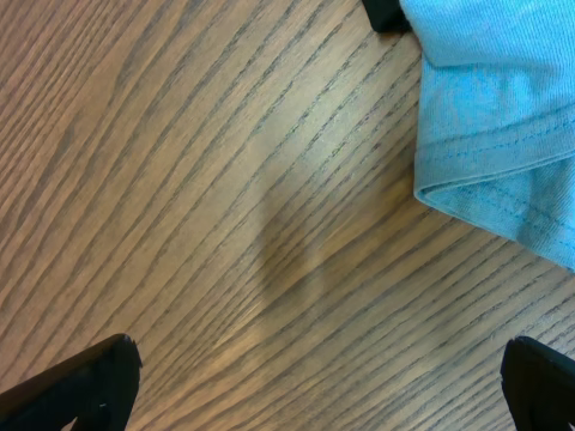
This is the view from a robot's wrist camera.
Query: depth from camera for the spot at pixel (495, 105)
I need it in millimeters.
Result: 132
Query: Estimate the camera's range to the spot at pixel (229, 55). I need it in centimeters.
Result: 16.0
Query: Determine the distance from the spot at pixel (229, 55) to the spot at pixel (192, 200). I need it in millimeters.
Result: 64
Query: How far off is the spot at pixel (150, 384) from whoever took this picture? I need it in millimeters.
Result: 204
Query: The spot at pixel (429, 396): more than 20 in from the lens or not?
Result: No
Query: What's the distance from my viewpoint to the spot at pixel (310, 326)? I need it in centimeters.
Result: 17.5
